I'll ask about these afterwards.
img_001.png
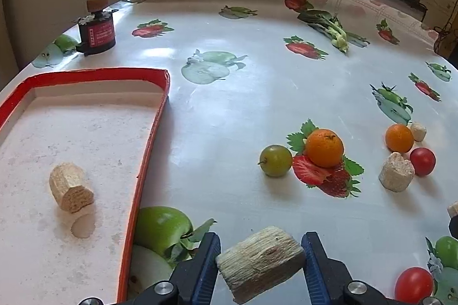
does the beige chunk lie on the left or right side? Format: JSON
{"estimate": "left"}
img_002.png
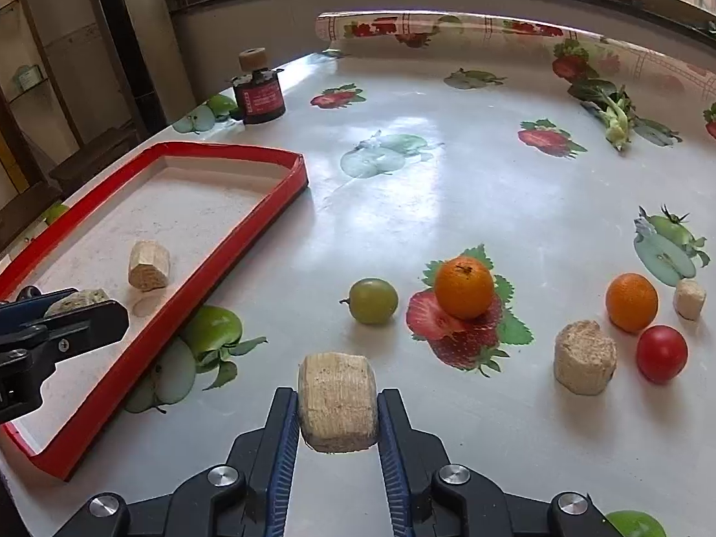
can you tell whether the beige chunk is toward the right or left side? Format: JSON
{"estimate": "right"}
